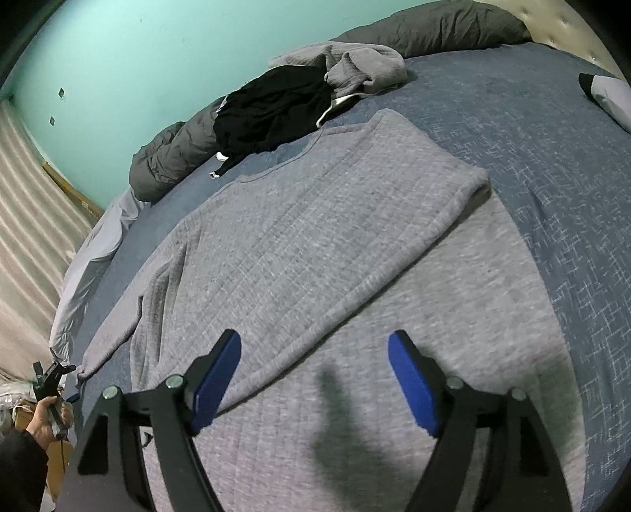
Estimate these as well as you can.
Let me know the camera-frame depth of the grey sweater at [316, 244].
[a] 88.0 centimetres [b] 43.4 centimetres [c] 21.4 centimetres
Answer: c
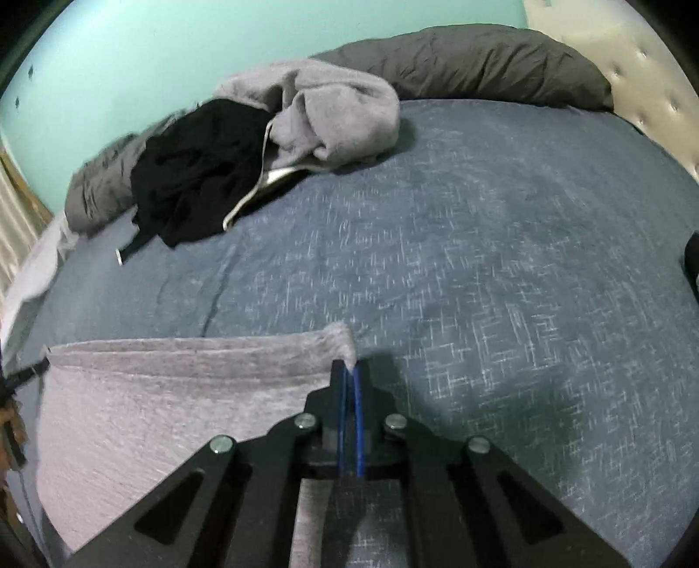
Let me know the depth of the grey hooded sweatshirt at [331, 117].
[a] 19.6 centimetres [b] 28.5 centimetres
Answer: b
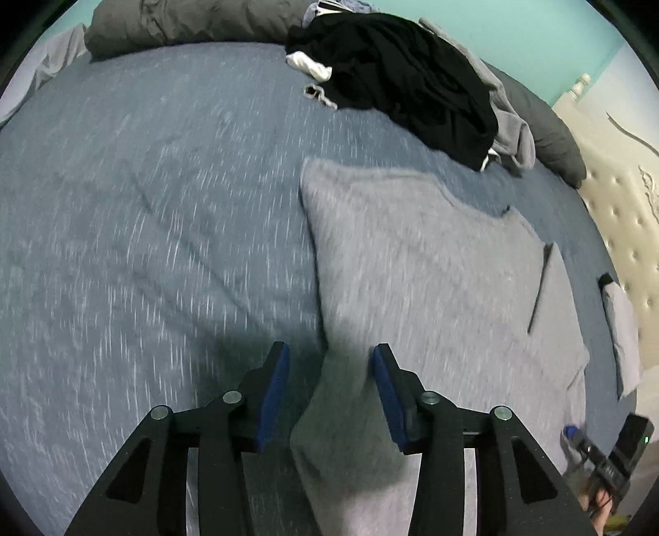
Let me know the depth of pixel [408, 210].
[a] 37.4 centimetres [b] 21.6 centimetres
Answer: b
